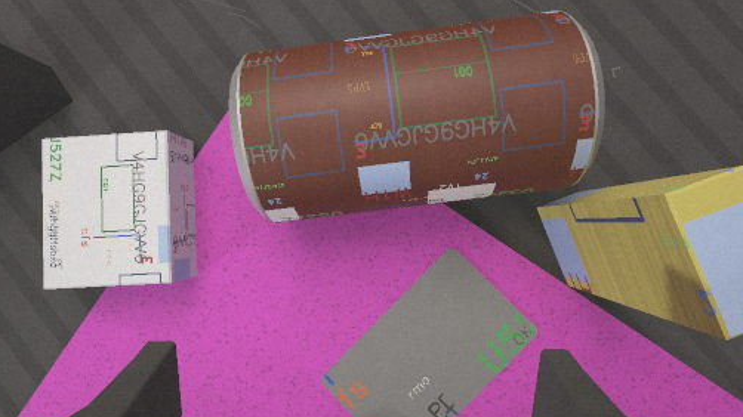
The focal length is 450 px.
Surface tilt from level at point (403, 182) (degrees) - 51 deg
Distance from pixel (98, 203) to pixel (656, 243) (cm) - 20.1 cm
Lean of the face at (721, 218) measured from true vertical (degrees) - 90 deg
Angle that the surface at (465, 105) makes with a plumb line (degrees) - 82 deg
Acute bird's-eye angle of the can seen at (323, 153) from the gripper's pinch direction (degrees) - 8 deg
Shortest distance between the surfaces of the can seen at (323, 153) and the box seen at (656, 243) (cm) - 0.6 cm
